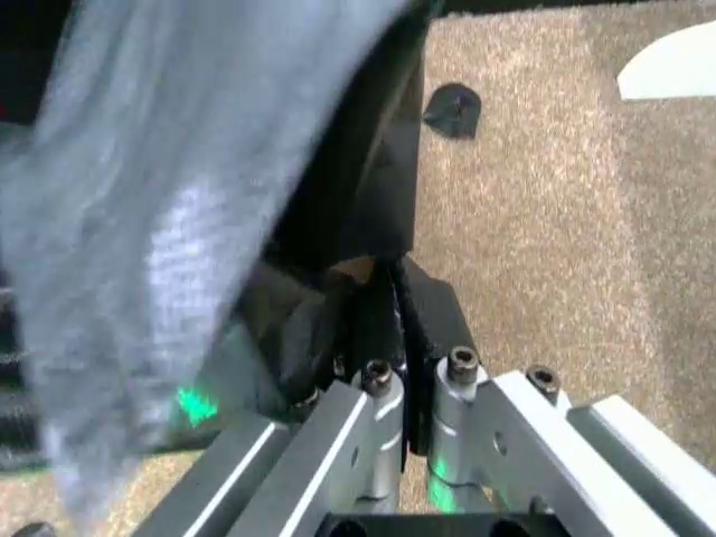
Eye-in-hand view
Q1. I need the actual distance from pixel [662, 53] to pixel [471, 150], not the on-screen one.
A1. 7.9 in.

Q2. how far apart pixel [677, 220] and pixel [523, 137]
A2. 6.1 in.

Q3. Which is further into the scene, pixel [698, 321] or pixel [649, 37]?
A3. Pixel [649, 37].

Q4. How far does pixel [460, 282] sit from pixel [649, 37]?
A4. 12.5 in.

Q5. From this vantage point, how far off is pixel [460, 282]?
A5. 14.1 in.

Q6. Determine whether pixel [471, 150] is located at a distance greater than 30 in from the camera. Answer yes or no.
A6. No.

